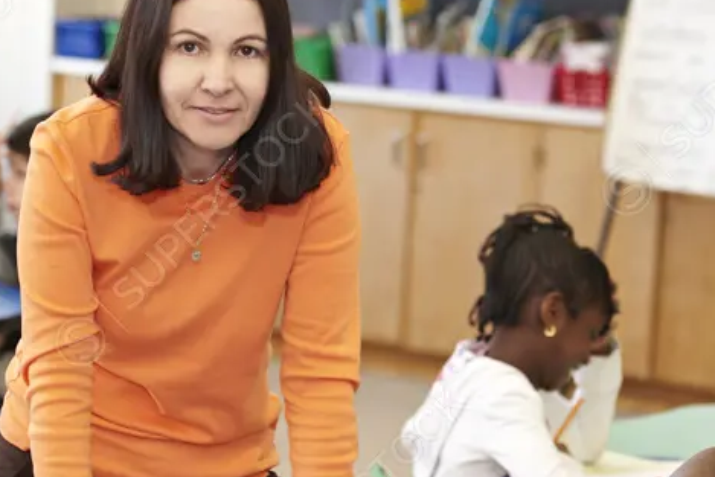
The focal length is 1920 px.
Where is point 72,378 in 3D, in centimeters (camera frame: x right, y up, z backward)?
(-28, -14, -187)

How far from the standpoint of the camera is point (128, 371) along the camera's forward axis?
196 cm

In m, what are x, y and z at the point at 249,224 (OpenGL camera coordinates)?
(-0.11, 0.01, -1.94)

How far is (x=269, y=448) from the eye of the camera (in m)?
2.11

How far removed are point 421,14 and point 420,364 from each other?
47.7 inches

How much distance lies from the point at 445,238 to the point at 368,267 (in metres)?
0.31

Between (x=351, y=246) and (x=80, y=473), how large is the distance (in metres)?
0.38

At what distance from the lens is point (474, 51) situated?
648cm

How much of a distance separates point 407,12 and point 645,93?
1.17 m

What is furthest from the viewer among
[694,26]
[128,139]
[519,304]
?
[694,26]

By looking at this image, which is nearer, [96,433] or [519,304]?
[96,433]

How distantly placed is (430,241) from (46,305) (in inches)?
182

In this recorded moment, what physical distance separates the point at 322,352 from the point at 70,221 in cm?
30

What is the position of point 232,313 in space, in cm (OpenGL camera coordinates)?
(-13, -8, -197)

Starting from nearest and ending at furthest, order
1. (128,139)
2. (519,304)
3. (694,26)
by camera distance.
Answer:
1. (128,139)
2. (519,304)
3. (694,26)

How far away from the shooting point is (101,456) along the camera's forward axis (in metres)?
2.00

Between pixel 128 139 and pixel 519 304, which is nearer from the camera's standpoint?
pixel 128 139

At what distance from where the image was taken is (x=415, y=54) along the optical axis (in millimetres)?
6470

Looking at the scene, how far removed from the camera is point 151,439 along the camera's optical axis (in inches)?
78.7

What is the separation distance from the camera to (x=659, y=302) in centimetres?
623

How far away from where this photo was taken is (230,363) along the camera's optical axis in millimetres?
1991

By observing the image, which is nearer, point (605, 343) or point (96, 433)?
point (96, 433)

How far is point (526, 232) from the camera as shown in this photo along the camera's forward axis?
2748 millimetres
